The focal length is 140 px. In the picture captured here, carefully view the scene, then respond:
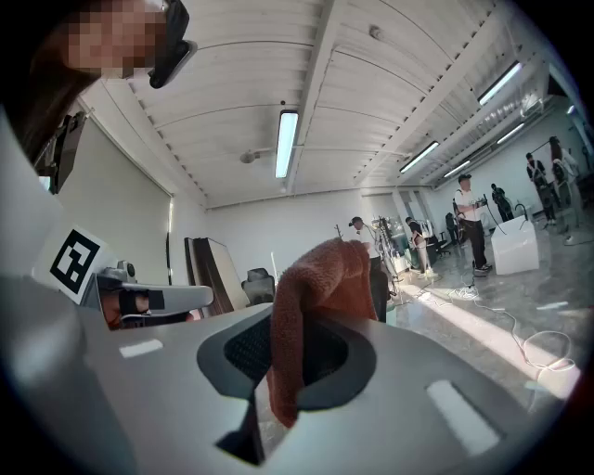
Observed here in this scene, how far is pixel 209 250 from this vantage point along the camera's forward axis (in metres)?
2.077

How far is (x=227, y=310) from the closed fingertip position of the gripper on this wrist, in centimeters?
230.0

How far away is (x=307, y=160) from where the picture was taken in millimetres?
2574

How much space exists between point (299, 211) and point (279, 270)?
1.486m

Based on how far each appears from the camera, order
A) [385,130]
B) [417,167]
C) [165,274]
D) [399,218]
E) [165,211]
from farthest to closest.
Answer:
[399,218] → [417,167] → [385,130] → [165,211] → [165,274]

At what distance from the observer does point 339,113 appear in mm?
1629

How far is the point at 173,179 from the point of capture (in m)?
1.719

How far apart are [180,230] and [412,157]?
5.288 m

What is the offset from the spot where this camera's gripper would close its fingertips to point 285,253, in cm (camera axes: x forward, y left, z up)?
(298.7, 17.6, -36.9)

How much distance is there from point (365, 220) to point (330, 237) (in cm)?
121.9

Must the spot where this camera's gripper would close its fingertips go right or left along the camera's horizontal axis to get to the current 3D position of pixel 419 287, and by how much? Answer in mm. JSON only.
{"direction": "right", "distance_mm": 2513}

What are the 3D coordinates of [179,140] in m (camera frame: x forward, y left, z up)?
(1.404, 1.572, 1.302)

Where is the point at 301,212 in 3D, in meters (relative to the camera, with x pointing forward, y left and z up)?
(3.398, -0.183, 0.533)

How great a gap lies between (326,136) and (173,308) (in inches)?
105.74

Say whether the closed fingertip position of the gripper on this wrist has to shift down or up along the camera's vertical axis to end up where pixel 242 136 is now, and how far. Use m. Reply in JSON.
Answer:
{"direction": "up", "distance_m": 1.471}

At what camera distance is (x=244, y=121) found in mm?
1510

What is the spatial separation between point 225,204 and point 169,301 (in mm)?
3443

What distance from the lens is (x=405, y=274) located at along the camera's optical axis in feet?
10.958

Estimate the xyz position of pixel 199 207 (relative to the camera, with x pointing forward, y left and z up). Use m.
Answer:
(2.725, 2.070, 0.601)

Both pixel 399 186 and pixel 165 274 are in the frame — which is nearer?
pixel 165 274

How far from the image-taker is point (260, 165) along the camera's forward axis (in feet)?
8.012

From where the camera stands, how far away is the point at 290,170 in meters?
2.545

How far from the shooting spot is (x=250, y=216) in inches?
127.10

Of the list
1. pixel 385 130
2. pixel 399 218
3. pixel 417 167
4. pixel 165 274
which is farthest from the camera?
pixel 399 218

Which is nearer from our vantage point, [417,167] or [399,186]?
[417,167]

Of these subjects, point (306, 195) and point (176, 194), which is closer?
point (176, 194)

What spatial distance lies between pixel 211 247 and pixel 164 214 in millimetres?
905
